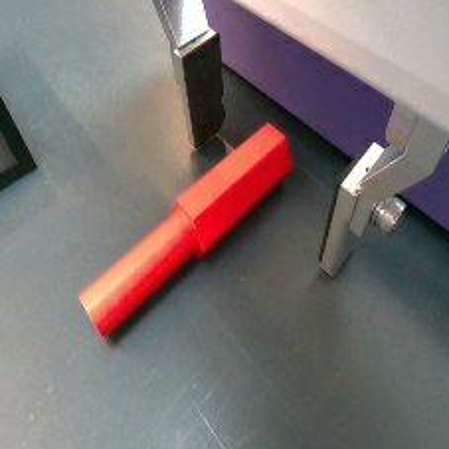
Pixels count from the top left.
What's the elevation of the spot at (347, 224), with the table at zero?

Approx. 2.2cm.

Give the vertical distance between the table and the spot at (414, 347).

Approx. 0.0cm.

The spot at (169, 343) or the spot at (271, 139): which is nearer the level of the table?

The spot at (169, 343).

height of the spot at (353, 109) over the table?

Approx. 2.4cm.

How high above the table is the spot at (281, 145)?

Approx. 1.9cm.

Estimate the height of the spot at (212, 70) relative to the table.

Approx. 2.5cm.

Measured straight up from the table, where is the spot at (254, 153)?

Approx. 2.0cm.

